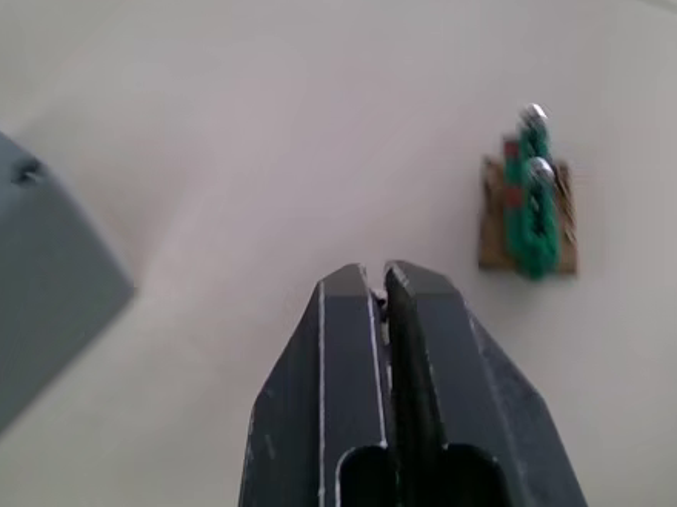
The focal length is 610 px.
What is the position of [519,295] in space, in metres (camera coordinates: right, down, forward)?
(0.049, 0.011, 0.163)

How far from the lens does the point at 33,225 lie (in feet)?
0.461

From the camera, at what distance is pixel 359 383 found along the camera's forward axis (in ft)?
0.216

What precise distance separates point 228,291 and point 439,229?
0.065m

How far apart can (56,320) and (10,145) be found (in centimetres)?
4.7

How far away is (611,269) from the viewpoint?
0.530ft

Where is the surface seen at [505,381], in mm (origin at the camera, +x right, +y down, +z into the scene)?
(19, 15, 69)

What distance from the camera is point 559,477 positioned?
0.201ft

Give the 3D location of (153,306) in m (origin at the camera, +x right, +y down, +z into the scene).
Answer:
(-0.055, 0.016, 0.177)

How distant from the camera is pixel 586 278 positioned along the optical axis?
161 millimetres

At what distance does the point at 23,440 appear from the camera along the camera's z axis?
0.523 ft

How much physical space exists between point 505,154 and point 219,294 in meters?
0.096

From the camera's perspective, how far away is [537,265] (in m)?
0.162

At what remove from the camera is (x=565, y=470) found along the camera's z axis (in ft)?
0.203

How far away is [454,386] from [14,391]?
5.41 inches

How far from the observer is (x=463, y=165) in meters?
0.189

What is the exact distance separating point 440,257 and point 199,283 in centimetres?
7.2

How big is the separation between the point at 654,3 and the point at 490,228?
11.8cm
